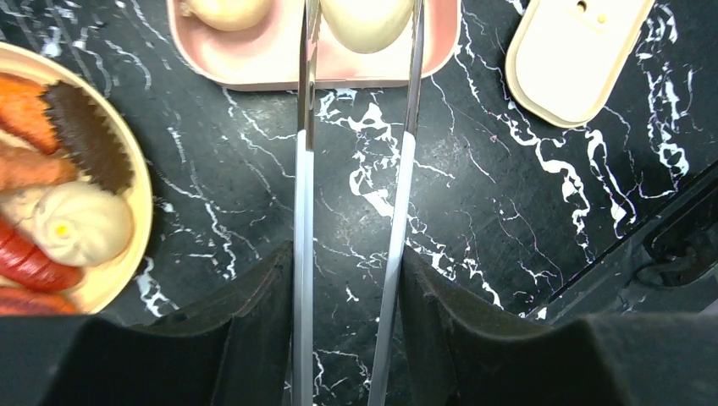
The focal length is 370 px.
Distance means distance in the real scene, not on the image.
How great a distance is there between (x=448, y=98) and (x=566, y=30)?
0.381ft

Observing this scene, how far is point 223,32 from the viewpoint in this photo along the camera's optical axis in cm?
25.9

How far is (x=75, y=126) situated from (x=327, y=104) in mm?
167

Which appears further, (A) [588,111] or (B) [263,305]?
(A) [588,111]

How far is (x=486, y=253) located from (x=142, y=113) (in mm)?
304

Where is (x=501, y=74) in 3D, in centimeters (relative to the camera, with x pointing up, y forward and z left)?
(11.2, 30.7, -12.6)

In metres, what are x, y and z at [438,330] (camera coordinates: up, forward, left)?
(-0.027, 0.080, -0.019)

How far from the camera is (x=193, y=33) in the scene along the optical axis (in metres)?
0.245

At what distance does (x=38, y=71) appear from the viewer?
23.5cm

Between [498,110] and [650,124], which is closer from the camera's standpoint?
[498,110]

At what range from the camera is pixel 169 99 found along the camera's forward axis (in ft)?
0.875

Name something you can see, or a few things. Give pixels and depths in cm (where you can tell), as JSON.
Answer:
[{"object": "smooth pale egg", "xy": [366, 21], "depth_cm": 15.6}, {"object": "tan plate", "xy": [140, 211], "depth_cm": 26.0}, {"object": "pink lunch box tray", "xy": [254, 63], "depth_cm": 26.8}, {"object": "tan bun", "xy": [224, 10]}]

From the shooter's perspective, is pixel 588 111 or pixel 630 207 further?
pixel 630 207

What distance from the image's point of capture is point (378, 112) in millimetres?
295

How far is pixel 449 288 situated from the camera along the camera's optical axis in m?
0.097

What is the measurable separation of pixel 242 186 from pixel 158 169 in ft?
0.204

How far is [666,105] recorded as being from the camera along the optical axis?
0.340 m

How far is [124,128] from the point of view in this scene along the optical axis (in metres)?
0.238
